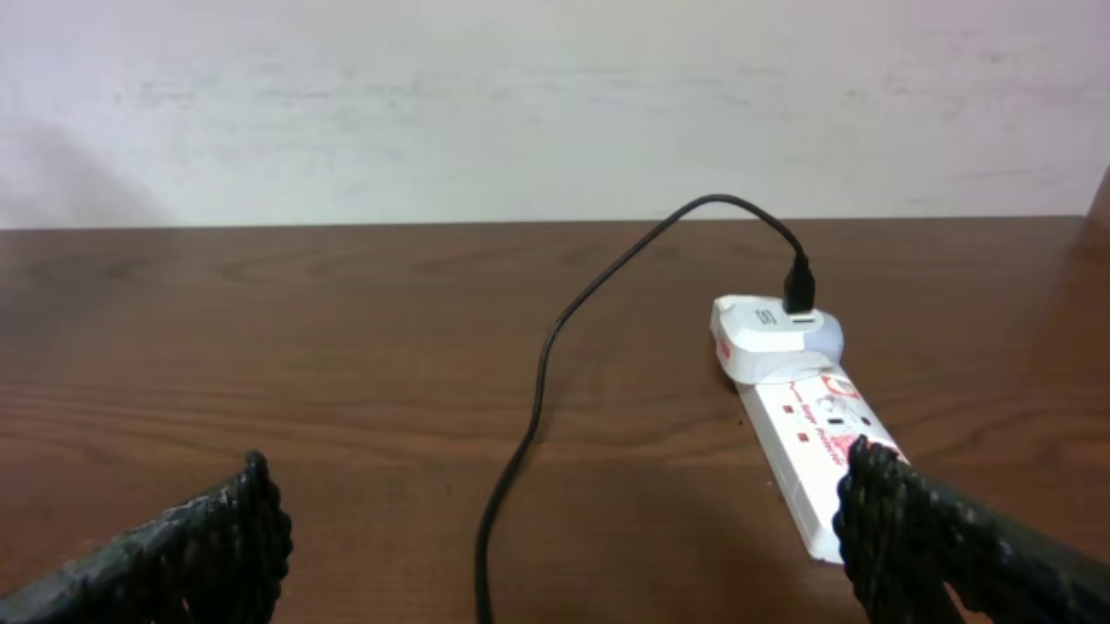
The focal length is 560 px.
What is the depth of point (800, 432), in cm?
29.6
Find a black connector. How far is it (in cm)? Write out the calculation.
Position in the image: (800, 292)
Edge pixels: (799, 255), (799, 312)
Apparent span = 312 - 255 = 57 px
Actual span: about 3.5 cm
Distance = focal length * actual span / apparent span = 560 * 3.5 / 57 = 34.4 cm
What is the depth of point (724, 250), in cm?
54.6
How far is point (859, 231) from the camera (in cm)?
58.0
